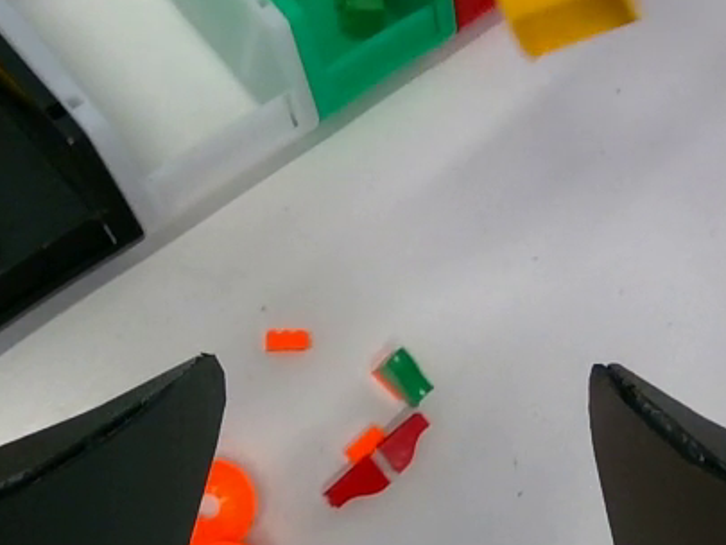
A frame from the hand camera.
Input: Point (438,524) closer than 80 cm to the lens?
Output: yes
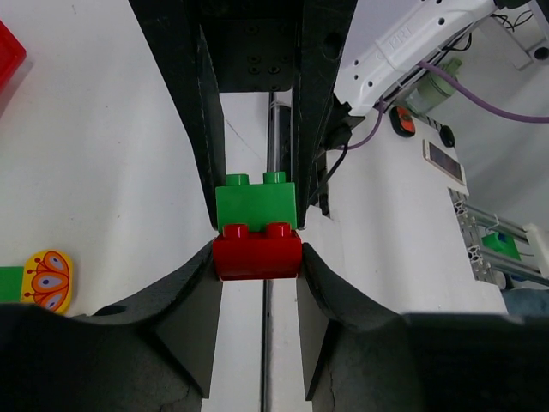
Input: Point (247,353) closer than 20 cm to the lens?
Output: no
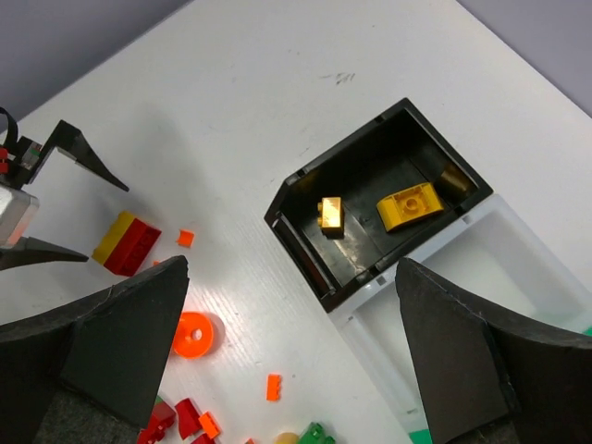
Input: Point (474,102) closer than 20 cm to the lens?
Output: no
